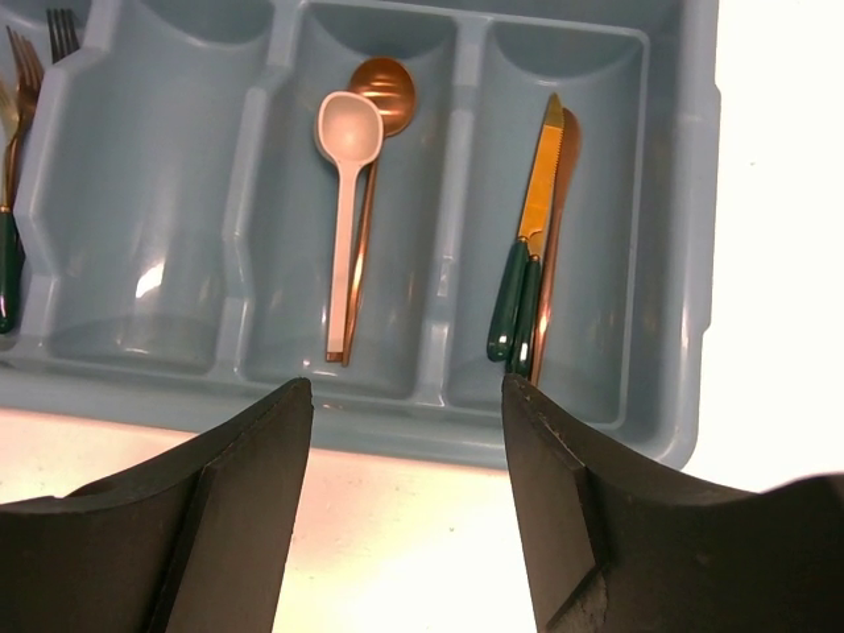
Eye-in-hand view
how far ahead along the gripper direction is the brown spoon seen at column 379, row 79 I'd say 26.3 centimeters.
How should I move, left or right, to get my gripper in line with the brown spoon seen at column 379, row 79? I'd say left.
